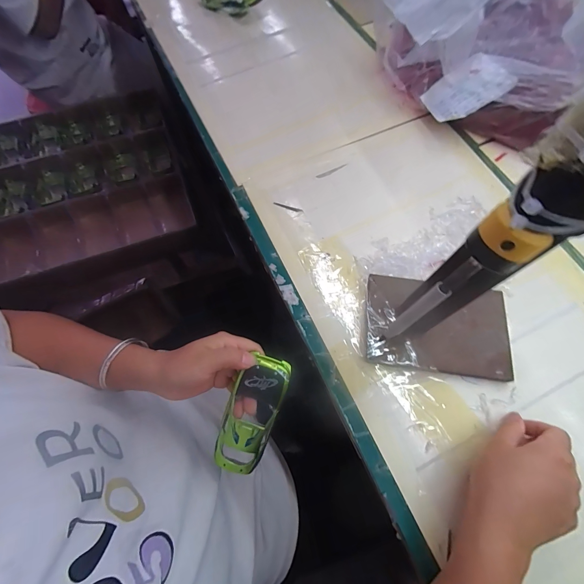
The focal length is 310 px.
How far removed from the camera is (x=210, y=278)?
0.795 metres

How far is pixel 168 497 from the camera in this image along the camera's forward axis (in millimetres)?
289

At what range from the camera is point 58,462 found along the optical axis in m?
0.223

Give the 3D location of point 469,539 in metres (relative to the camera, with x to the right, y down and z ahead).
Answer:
(0.135, 0.187, 0.234)

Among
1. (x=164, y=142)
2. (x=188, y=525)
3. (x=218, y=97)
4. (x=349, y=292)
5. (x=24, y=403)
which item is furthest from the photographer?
(x=164, y=142)

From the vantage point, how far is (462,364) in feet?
1.045

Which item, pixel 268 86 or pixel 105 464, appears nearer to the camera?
pixel 105 464

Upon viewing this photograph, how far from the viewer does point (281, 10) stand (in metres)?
0.548

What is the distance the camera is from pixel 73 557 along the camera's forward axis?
197 millimetres

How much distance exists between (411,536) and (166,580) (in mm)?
202

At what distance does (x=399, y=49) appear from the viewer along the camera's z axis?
1.362 feet

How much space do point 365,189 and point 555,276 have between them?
0.806 feet

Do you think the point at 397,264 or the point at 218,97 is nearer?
the point at 397,264

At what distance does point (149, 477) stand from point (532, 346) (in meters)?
0.415

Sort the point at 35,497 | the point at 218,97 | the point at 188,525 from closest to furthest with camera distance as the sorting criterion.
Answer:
1. the point at 35,497
2. the point at 188,525
3. the point at 218,97

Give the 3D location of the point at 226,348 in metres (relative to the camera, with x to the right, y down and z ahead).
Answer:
(-0.065, 0.055, 0.304)

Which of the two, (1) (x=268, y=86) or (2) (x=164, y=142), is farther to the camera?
(2) (x=164, y=142)

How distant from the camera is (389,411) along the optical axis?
0.309 m

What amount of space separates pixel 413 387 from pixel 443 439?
5.3 cm

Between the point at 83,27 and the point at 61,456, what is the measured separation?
1.132m

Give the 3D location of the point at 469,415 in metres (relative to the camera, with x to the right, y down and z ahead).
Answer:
(0.176, 0.123, 0.308)

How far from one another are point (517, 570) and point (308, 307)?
26.6 centimetres

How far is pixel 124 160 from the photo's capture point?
2.450 ft
